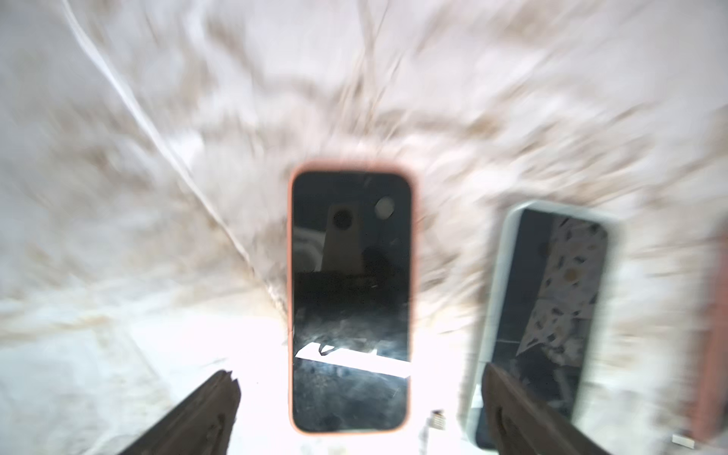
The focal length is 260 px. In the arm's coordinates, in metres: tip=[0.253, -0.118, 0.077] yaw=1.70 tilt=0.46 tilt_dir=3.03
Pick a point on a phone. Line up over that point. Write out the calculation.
Phone: pixel (350, 203)
Spot straight below the gripper: (349, 329)
Error right in the image ≈ 0.001 m
Error up in the image ≈ 0.067 m
Image right, in the arm's axes = (cos(yaw), sin(yaw)) = (cos(1.70), sin(1.70)) = (-0.129, 0.992)
Image up, in the arm's axes = (-sin(yaw), cos(yaw)) = (-0.992, -0.129)
Move = error right × image right + error up × image up = 0.001 × (-0.129, 0.992) + 0.067 × (-0.992, -0.129) = (-0.067, -0.008) m
Target = tip + move = (0.253, -0.118) + (-0.067, -0.008) = (0.186, -0.126) m
Length of the move = √((-0.067)² + (-0.008)²) = 0.067 m
Lined up already (within 0.02 m)? 0.067 ≥ 0.02, so no
